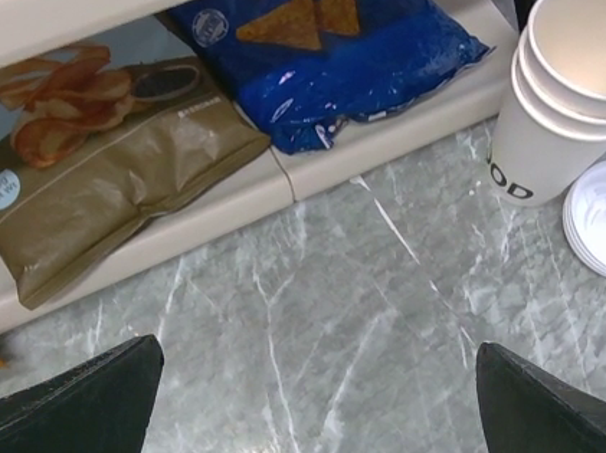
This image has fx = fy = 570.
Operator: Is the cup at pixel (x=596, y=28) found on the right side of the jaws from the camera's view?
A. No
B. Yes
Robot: B.
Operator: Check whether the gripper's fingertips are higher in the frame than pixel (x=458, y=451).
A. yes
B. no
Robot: A.
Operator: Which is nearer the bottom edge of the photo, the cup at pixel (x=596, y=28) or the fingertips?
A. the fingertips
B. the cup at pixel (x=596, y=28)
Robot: A.
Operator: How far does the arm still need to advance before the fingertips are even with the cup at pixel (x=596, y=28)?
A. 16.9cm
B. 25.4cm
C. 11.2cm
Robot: B.
